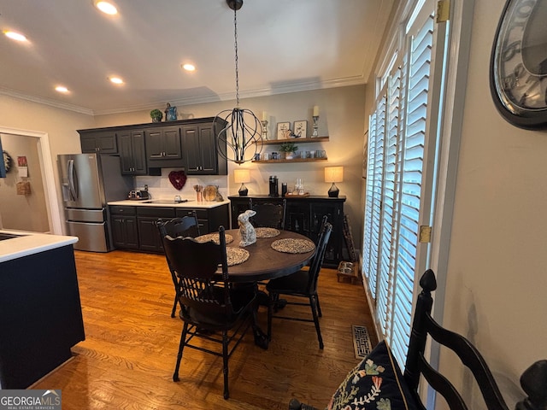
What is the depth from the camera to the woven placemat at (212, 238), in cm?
212.7
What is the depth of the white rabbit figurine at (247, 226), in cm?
194.9
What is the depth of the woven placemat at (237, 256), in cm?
166.7
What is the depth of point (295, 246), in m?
1.882
